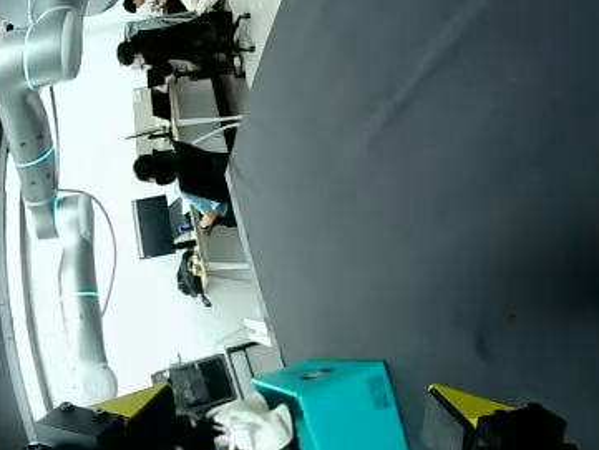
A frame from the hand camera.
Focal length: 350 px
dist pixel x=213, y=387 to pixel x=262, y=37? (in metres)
2.93 m
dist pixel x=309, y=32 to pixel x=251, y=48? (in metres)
2.76 m
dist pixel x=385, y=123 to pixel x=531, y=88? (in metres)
0.20 m
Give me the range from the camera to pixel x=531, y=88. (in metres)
0.22 m
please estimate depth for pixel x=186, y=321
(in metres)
3.01 m
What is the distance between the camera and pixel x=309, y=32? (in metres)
0.52 m
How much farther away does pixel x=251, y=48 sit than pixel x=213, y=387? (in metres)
0.41 m
